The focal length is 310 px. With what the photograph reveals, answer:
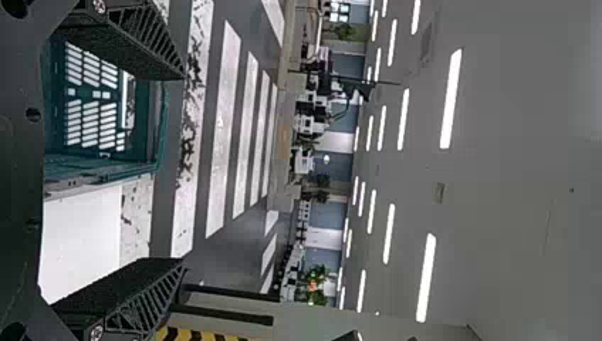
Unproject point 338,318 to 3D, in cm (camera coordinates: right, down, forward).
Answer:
(35.0, 140.3, 286.7)

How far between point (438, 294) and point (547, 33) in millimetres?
2903

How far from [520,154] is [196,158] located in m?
2.729

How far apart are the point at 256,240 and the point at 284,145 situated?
8.234ft

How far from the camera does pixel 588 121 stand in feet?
6.094

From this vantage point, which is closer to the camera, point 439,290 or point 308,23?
point 439,290

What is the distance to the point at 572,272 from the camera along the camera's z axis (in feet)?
6.049

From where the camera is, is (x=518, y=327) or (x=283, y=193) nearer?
(x=518, y=327)

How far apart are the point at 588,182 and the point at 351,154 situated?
1249.5 centimetres

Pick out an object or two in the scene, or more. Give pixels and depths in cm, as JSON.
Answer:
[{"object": "basket", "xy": [102, 171], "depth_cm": 34.7}]

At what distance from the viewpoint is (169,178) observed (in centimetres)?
232.5

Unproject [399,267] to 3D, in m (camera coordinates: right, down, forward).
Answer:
(1.729, 1.736, 5.390)

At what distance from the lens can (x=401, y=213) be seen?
18.843 feet

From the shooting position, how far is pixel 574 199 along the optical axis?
6.201 ft

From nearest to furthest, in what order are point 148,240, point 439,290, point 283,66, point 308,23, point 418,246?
point 148,240 → point 439,290 → point 418,246 → point 283,66 → point 308,23

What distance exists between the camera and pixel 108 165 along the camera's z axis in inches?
15.36

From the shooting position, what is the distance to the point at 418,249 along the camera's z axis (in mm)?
4587

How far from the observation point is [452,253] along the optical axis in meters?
3.458
